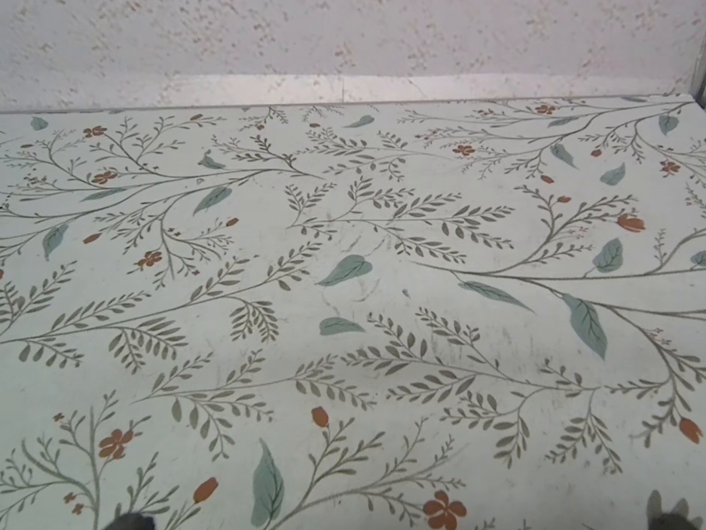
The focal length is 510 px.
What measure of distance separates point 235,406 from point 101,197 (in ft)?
0.67

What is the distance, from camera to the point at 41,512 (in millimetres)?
208

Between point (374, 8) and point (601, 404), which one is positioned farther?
point (374, 8)

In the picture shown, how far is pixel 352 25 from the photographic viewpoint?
449 millimetres

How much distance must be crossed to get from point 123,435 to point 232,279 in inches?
3.65

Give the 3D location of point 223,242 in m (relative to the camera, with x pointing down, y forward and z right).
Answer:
(-0.013, 0.315, -0.076)

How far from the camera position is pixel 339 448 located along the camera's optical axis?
0.693ft

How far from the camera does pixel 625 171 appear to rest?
33.0cm

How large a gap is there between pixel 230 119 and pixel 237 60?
0.08 meters

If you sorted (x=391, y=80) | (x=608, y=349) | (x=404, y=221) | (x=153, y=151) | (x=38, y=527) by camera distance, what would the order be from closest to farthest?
(x=38, y=527) → (x=608, y=349) → (x=404, y=221) → (x=153, y=151) → (x=391, y=80)

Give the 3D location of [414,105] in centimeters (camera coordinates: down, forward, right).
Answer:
(-12.7, 42.5, 5.4)

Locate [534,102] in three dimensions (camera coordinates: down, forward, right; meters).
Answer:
(-0.129, 0.411, 0.154)

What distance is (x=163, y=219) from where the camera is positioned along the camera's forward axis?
0.34m

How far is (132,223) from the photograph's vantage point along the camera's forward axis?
33.9cm

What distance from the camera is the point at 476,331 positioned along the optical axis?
247 millimetres

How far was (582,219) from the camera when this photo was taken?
29.8 cm

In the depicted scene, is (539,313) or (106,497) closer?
(106,497)

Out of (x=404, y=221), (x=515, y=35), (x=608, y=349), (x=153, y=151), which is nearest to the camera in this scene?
(x=608, y=349)

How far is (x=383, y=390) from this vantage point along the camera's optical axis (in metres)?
0.23

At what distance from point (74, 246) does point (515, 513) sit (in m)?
0.28

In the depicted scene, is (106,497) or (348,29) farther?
(348,29)

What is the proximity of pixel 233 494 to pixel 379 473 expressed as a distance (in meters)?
0.06
